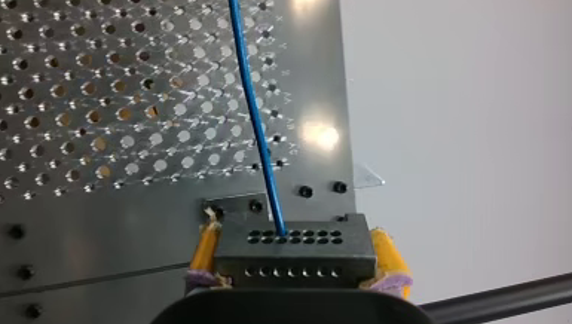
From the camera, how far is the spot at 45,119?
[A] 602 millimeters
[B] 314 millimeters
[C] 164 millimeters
B
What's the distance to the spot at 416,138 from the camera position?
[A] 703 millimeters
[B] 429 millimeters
B
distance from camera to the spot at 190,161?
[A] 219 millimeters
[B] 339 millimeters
B
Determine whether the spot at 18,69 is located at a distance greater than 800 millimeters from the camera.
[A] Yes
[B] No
B
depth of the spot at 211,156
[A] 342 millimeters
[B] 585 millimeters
A
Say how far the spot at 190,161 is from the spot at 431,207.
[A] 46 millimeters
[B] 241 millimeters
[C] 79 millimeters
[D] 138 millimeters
B
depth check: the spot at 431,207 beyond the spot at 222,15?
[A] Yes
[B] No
A
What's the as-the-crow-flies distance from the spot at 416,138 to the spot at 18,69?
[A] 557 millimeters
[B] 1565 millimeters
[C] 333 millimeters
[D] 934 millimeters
C
